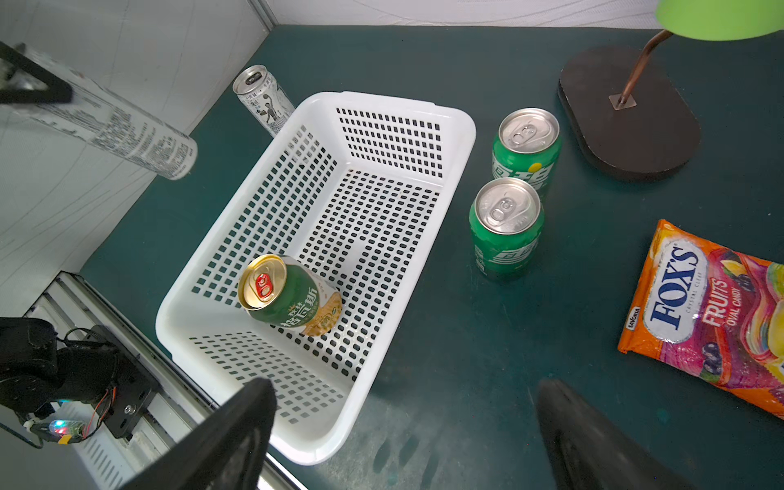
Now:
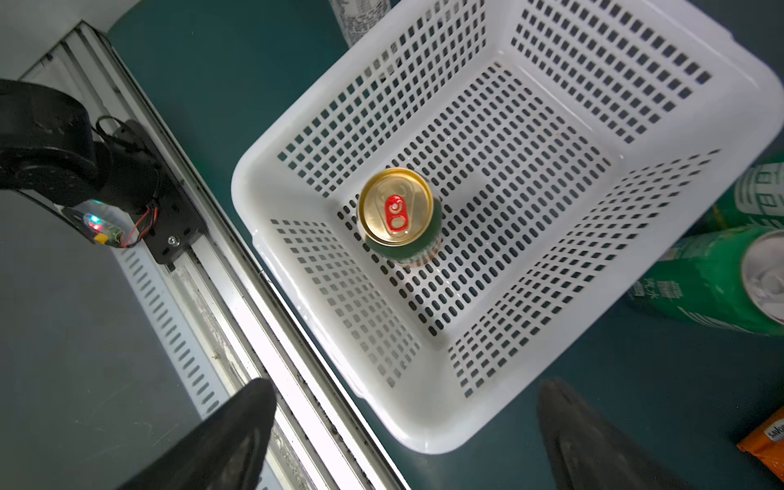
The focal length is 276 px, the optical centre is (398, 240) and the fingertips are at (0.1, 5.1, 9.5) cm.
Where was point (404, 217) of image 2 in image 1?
[270, 285]
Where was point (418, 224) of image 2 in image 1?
[279, 284]
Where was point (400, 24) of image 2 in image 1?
[259, 176]
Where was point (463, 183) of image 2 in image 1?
[349, 253]
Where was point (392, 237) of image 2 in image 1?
[264, 302]
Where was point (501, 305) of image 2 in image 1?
[400, 326]
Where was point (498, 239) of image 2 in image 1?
[384, 280]
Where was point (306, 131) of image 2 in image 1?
[210, 265]
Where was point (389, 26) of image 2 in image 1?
[251, 180]
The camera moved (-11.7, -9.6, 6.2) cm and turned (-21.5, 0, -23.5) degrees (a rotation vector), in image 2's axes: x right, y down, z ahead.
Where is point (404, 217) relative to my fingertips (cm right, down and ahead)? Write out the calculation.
In image 1: (270, 285)
Lens distortion: small
With the camera's turn undone = (270, 285) rotated by (21.5, 0, 23.5) degrees = (278, 125)
Parallax in x = 278 - 404 = -126 px
Pixels from centre = 278 - 398 = -120 px
Depth = (focal length * move right - pixels from centre * move ahead) / parallax = (276 * (-11.7) - (-120) * 6.2) / (-126) = (-3229.2 - (-744)) / (-126) = -2485.2 / (-126) = 19.7 cm
Right of the camera ≈ 0.5 cm
Down from the camera ≈ -1.5 cm
From the fingertips = (right, down, depth) - fingertips = (0.5, -1.5, 19.7) - (0.1, 5.1, 9.5) = (0.4, -6.6, 10.2) cm
Between the fingers? no
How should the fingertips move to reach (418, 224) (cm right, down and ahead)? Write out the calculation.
In image 1: (279, 284)
Lens distortion: small
With the camera's turn undone = (279, 284) rotated by (21.5, 0, 23.5) degrees = (287, 128)
Parallax in x = 287 - 418 = -131 px
Pixels from centre = 287 - 398 = -111 px
Depth = (focal length * move right - pixels from centre * move ahead) / parallax = (276 * (-11.7) - (-111) * 6.2) / (-131) = (-3229.2 - (-688.2)) / (-131) = -2541 / (-131) = 19.4 cm
Right of the camera = (x - centre x) * depth / focal length = (418 - 398) * 19.4 / 276 = 1.4 cm
Down from the camera = (y - centre y) * depth / focal length = (224 - 240) * 19.4 / 276 = -1.1 cm
From the fingertips = (right, down, depth) - fingertips = (1.4, -1.1, 19.4) - (0.1, 5.1, 9.5) = (1.3, -6.2, 9.9) cm
Between the fingers? no
